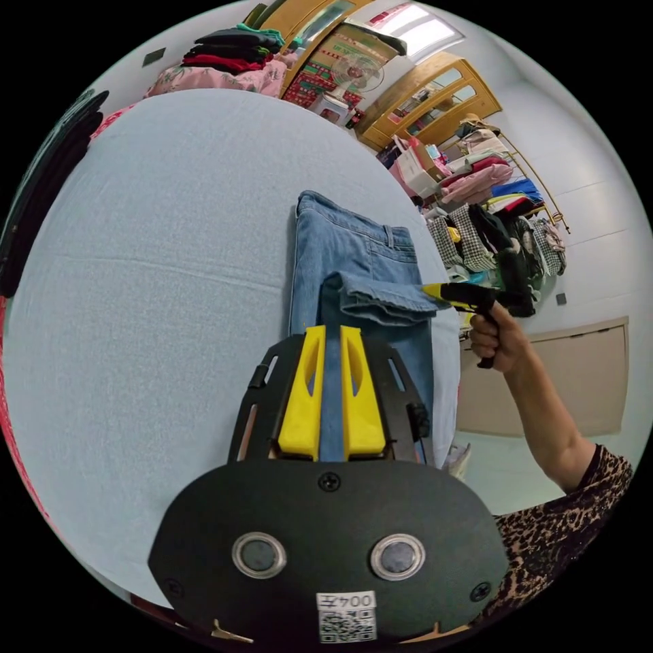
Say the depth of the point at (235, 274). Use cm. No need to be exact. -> 20
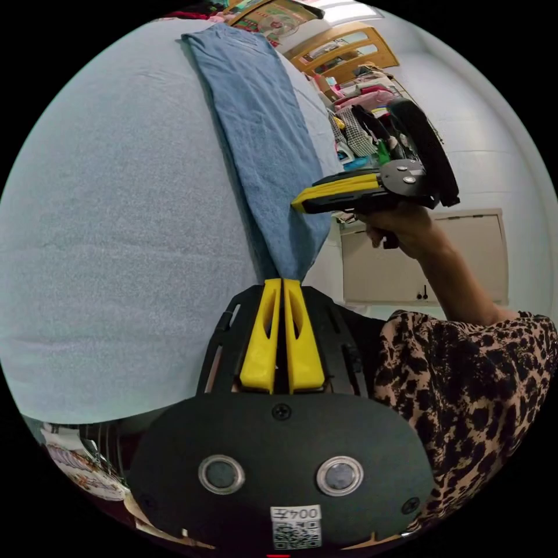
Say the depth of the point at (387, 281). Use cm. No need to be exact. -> 162
